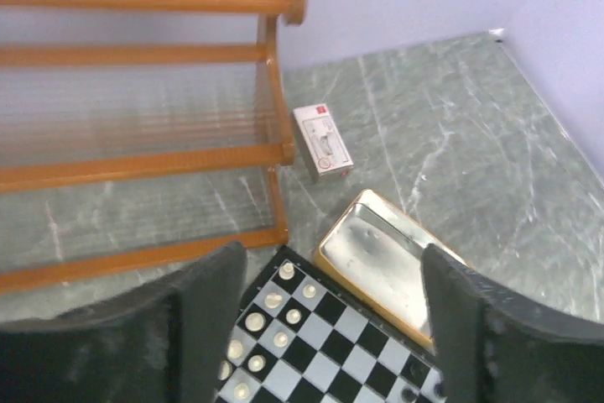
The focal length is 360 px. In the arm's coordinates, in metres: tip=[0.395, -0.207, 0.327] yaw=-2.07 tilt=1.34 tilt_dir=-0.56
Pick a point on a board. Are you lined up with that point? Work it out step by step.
Board: pixel (339, 358)
Going straight down, the gripper lands at: (279, 328)
Error right in the picture ~ 0.073 m
Error up in the picture ~ -0.031 m
Picture right, in the arm's axes = (cos(yaw), sin(yaw)) = (cos(-2.07), sin(-2.07)) = (-0.479, -0.878)
Picture up, in the arm's axes = (-sin(yaw), cos(yaw)) = (0.878, -0.479)
Move = error right * picture right + error up * picture up = 0.073 * (-0.479, -0.878) + (-0.031) * (0.878, -0.479) = (-0.062, -0.049) m
New position = tip + move = (0.395, -0.207) + (-0.062, -0.049) = (0.333, -0.256) m
Distance to move = sqrt((-0.062)**2 + (-0.049)**2) = 0.079 m
Lined up (within 0.02 m)? 0.079 >= 0.02, so no
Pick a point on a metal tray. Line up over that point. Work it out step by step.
Metal tray: pixel (376, 241)
Going straight down, the gripper lands at: (279, 328)
Error right in the picture ~ 0.125 m
Error up in the picture ~ 0.123 m
Picture right, in the arm's axes = (cos(yaw), sin(yaw)) = (cos(-2.07), sin(-2.07)) = (-0.479, -0.878)
Picture up, in the arm's axes = (-sin(yaw), cos(yaw)) = (0.878, -0.479)
Move = error right * picture right + error up * picture up = 0.125 * (-0.479, -0.878) + 0.123 * (0.878, -0.479) = (0.048, -0.169) m
New position = tip + move = (0.395, -0.207) + (0.048, -0.169) = (0.443, -0.376) m
Distance to move = sqrt(0.048**2 + (-0.169)**2) = 0.176 m
Lined up already (within 0.02 m)? 0.176 >= 0.02, so no
